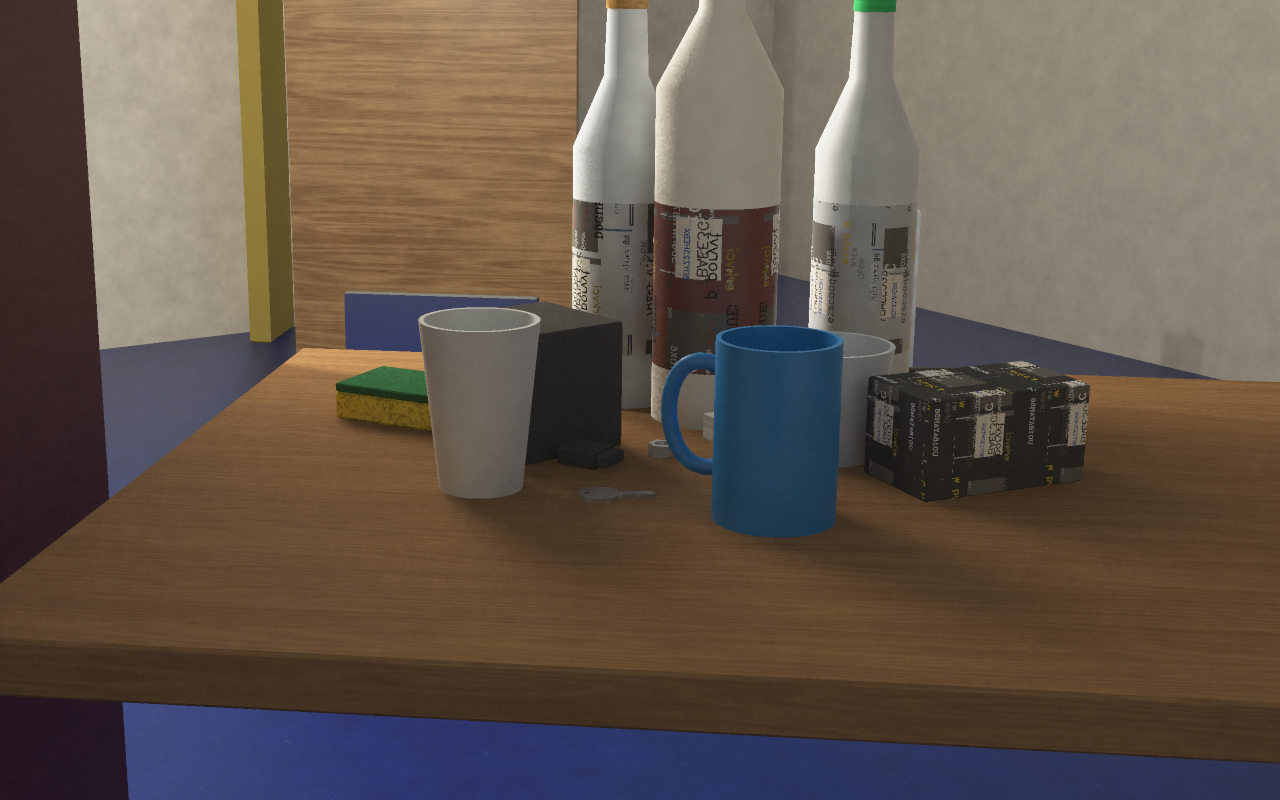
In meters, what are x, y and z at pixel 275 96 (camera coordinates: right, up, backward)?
(-0.901, 0.750, -4.276)

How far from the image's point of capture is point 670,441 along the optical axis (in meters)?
1.03

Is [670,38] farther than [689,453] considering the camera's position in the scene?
Yes

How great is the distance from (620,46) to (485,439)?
339mm

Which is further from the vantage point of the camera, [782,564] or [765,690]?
[782,564]

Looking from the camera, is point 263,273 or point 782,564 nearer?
point 782,564

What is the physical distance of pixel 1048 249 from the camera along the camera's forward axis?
175.69 inches

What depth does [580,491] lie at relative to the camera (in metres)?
1.06

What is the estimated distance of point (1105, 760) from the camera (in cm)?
212.6

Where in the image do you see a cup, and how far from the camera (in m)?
(480, 396), 1.026 m

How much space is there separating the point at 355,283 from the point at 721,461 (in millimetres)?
2835

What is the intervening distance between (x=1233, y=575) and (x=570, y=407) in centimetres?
42.6

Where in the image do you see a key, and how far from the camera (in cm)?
(609,494), 105.1 cm

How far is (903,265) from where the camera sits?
1.25 meters

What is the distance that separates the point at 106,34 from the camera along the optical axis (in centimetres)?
407.1

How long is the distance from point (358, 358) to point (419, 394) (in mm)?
231

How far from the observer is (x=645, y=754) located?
2124mm

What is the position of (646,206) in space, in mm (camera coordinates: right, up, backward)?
(5, 137, -1229)

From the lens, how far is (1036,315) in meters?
4.53
